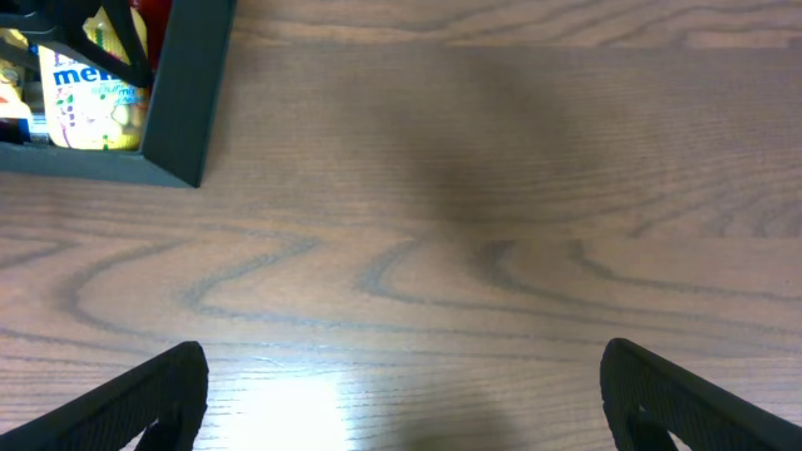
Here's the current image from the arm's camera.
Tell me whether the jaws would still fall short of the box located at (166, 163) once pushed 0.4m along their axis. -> No.
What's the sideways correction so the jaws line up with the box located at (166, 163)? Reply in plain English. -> I need to move sideways to line up with the box located at (166, 163), and the move is 6.4in left.
